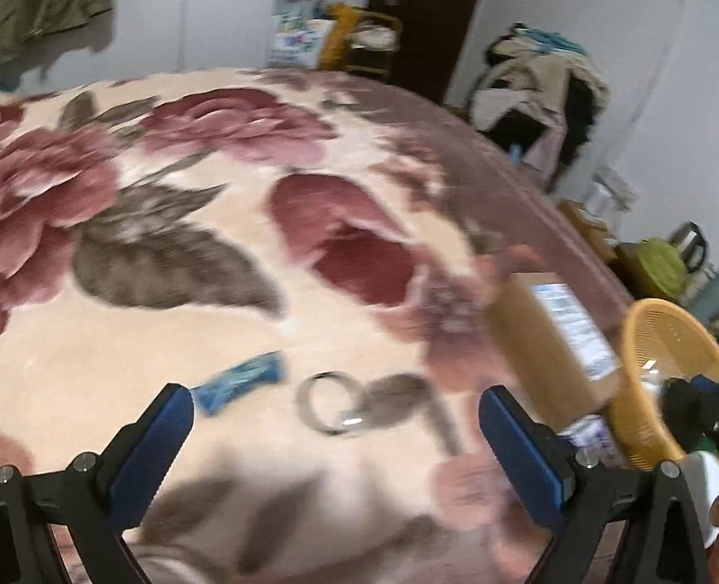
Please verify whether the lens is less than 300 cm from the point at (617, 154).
Yes.
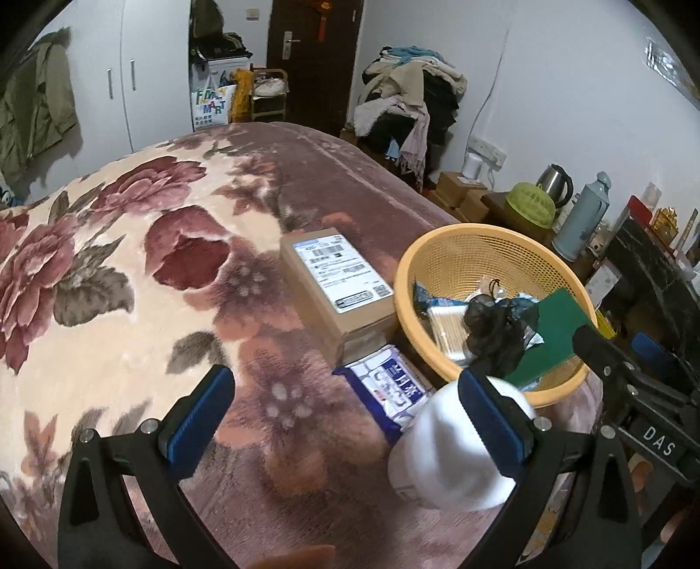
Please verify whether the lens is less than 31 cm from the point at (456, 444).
Yes.
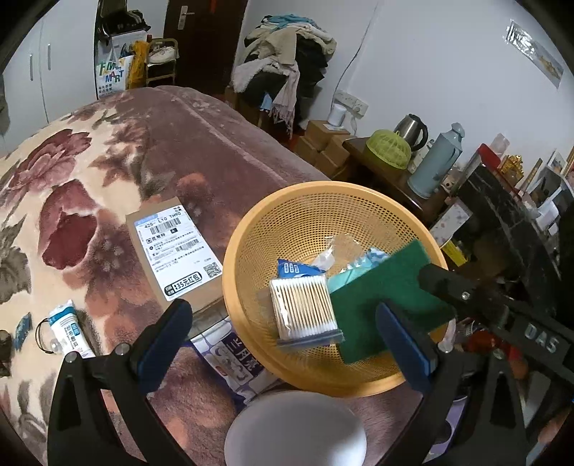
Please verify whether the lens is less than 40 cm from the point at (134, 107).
No.
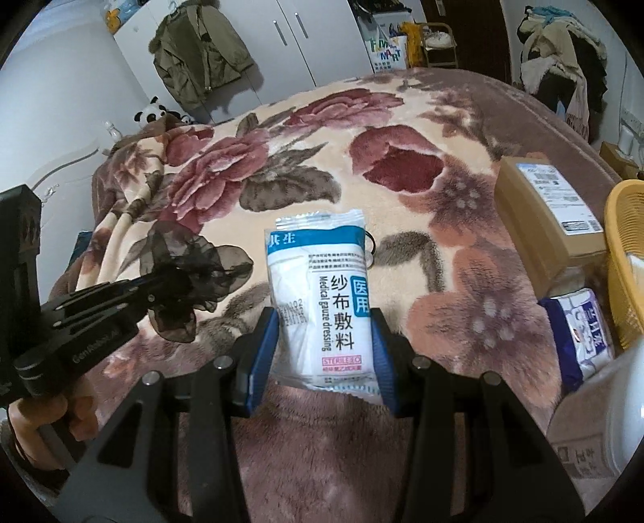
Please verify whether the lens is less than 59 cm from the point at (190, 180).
No.
